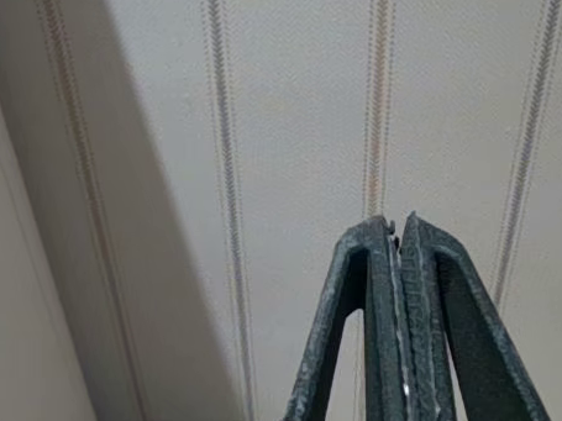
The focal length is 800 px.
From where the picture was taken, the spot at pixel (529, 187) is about 65.8 cm away.
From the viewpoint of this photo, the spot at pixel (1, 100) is 65.6 cm away.
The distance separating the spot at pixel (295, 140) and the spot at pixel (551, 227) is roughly 23.6 cm.
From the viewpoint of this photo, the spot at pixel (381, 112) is 63.1 cm away.
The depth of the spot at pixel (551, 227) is 68.0 cm.
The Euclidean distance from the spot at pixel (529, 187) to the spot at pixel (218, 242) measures 27.8 cm.
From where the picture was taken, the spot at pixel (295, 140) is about 65.3 cm away.
